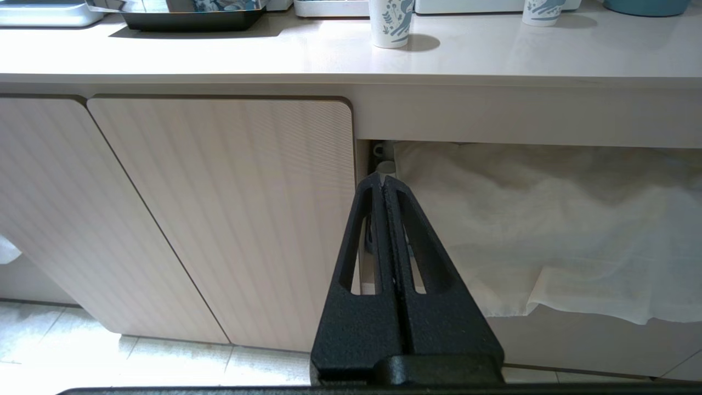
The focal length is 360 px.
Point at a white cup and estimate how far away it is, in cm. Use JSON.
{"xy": [384, 32], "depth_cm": 50.8}
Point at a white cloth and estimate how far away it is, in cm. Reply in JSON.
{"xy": [566, 223], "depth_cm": 73.3}
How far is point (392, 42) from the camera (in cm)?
51.9
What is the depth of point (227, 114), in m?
0.523
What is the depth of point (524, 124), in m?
0.494
